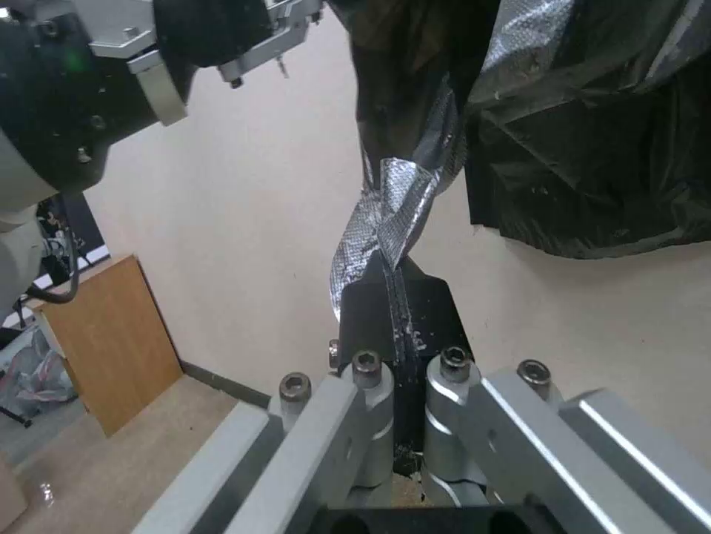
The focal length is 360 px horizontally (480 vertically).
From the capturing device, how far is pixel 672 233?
0.994 ft

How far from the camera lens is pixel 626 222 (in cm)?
31.7

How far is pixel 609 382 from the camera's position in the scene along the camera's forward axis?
0.42 meters

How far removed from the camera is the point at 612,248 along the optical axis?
0.34 meters

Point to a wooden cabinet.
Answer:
(104, 334)

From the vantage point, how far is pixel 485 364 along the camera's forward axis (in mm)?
522
